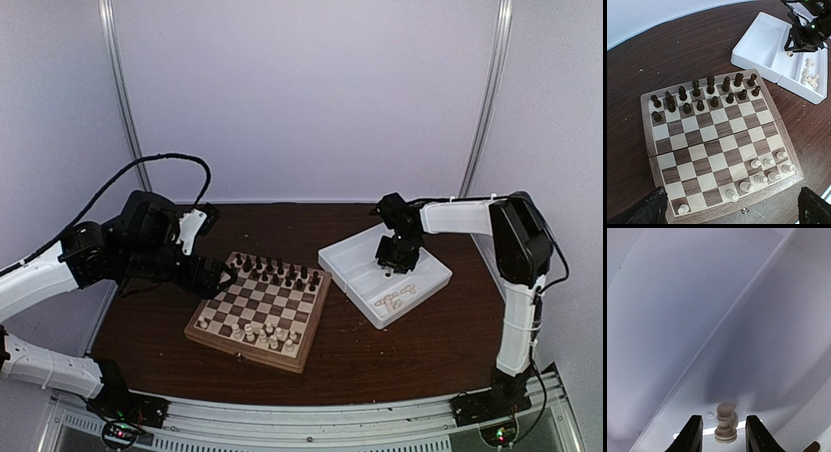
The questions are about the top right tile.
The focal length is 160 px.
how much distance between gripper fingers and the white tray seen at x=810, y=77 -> 42.3 centimeters away.
